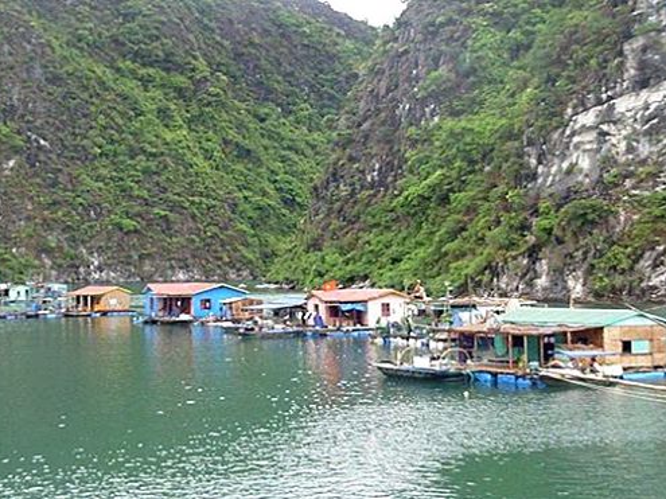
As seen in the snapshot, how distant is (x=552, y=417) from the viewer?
40.3 m

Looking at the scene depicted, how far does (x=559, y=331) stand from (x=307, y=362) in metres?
17.0

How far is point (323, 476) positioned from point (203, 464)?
449 centimetres

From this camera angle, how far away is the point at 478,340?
2186 inches

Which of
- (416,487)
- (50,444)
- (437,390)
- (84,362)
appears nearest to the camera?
(416,487)

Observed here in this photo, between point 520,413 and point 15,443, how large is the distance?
19.1 meters

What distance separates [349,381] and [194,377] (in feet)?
27.8

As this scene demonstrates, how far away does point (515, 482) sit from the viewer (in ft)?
103

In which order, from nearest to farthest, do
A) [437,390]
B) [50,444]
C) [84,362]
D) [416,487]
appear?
[416,487] < [50,444] < [437,390] < [84,362]

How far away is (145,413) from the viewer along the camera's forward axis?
44.2 meters

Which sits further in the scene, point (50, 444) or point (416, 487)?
point (50, 444)

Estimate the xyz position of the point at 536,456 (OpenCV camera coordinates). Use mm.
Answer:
(6580, 6714, 34393)

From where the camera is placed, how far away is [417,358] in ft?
177

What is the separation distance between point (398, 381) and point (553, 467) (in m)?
18.4

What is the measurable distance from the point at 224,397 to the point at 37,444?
11.5m

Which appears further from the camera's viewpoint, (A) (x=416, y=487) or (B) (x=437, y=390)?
(B) (x=437, y=390)

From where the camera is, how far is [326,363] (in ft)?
197

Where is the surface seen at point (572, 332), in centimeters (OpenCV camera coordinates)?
(1133, 395, 5027)

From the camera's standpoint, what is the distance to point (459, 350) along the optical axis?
53927 millimetres

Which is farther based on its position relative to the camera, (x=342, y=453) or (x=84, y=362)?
(x=84, y=362)

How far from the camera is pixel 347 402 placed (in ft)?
149

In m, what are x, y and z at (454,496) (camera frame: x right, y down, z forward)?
(3.44, 7.03, 30.09)

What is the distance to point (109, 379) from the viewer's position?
5439 centimetres
